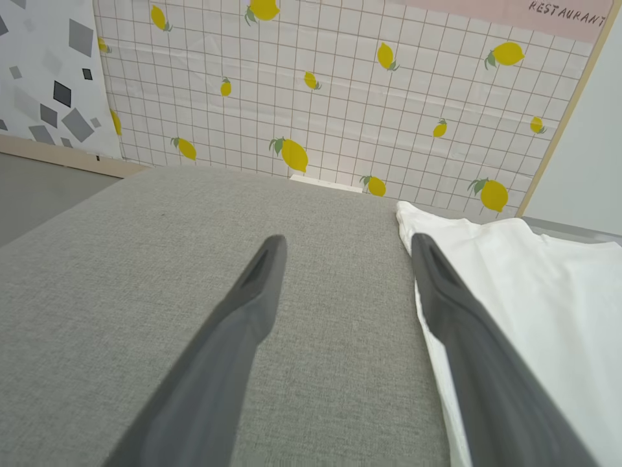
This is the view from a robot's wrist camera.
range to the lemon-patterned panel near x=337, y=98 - 31.9 inches
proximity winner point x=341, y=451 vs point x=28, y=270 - point x=341, y=451
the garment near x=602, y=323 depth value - 9.4 inches
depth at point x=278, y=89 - 32.7 inches
